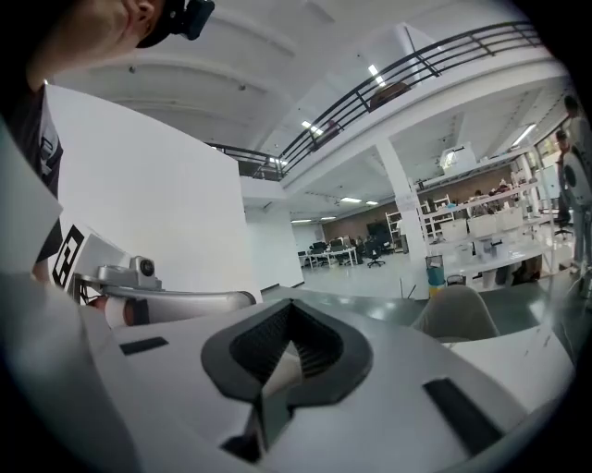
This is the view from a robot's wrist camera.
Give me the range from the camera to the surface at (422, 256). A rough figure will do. around 147 cm
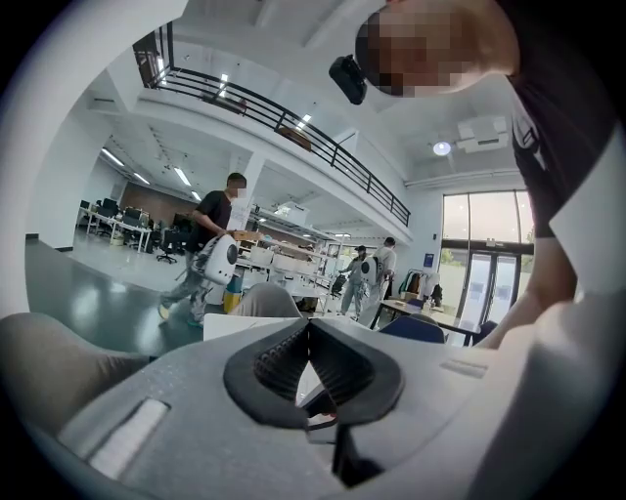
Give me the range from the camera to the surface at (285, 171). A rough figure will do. around 240 cm
